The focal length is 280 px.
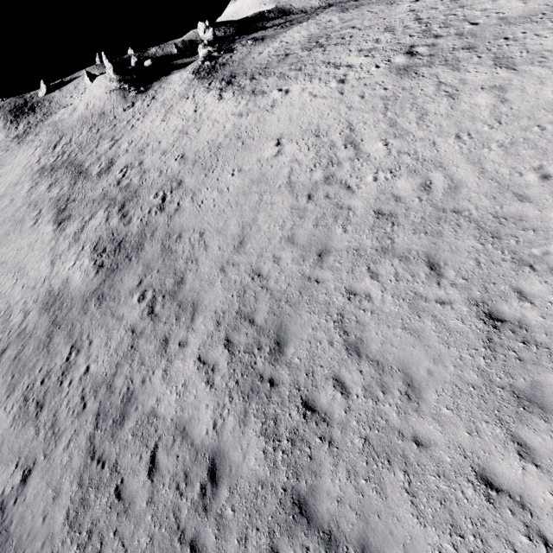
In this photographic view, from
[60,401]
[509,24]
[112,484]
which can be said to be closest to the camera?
[112,484]

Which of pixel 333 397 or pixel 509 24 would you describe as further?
pixel 509 24

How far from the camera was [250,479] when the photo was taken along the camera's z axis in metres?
7.09

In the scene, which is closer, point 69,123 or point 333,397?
point 333,397

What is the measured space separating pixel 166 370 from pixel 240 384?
3112mm

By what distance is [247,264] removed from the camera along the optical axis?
12.4 meters

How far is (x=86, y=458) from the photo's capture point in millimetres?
8727

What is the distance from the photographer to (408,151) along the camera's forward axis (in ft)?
44.0

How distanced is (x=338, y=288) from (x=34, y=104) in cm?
7974

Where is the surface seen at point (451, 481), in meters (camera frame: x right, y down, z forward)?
(3.75, 4.40, 5.93)

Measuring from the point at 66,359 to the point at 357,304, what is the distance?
12371 millimetres

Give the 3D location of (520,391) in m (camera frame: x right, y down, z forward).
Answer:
(5.79, 2.74, 6.56)

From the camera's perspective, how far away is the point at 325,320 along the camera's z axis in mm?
9484

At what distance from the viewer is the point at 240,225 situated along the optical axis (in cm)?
1418

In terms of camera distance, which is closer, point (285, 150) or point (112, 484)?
point (112, 484)

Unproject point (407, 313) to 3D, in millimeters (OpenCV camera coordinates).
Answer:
(4139, 1161, 8742)

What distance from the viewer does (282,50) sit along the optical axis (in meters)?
32.0

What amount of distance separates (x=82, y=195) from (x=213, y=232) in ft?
51.9

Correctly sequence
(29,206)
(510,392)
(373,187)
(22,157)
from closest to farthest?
(510,392)
(373,187)
(29,206)
(22,157)

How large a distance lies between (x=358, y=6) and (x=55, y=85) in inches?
2603

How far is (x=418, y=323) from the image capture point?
8.42m

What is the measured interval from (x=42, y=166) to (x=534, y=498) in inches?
1801

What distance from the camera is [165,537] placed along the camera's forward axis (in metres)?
6.77
